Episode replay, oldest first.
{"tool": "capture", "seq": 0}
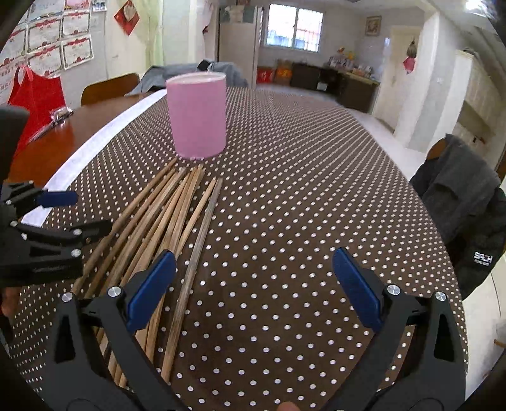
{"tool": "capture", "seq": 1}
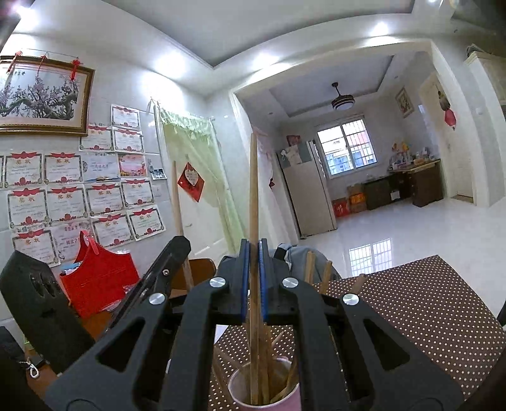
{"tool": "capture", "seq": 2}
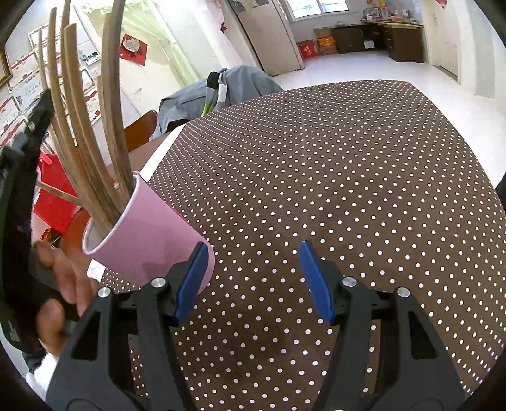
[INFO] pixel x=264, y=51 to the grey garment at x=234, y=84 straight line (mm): 3032
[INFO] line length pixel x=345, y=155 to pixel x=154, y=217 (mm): 228
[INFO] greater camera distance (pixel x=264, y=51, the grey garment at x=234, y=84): pixel x=264, y=51
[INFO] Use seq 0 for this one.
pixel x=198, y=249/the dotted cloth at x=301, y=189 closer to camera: pixel x=198, y=249
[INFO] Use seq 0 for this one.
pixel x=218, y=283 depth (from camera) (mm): 146
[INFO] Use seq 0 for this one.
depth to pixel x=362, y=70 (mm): 2859
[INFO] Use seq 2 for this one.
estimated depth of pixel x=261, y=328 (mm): 146
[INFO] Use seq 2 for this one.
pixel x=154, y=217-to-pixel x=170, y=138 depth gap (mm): 377
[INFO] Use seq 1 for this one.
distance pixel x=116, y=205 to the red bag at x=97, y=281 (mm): 541
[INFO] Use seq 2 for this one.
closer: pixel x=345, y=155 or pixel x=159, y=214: pixel x=159, y=214
